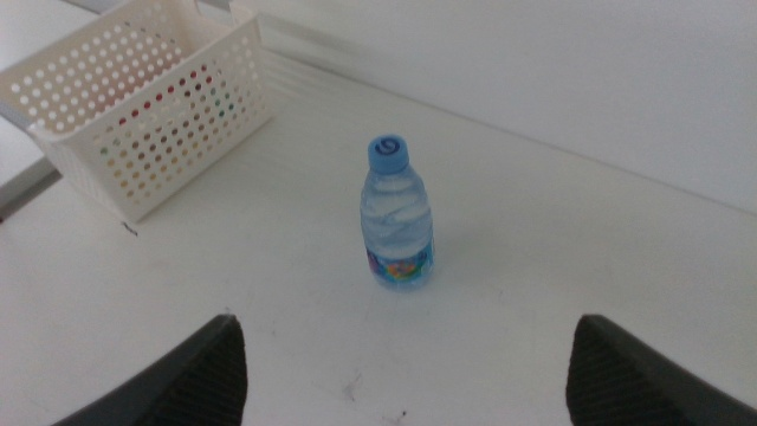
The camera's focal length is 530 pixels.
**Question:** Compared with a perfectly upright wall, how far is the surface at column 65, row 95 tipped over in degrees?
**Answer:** 1

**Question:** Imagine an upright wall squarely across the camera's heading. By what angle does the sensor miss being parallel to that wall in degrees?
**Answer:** 49

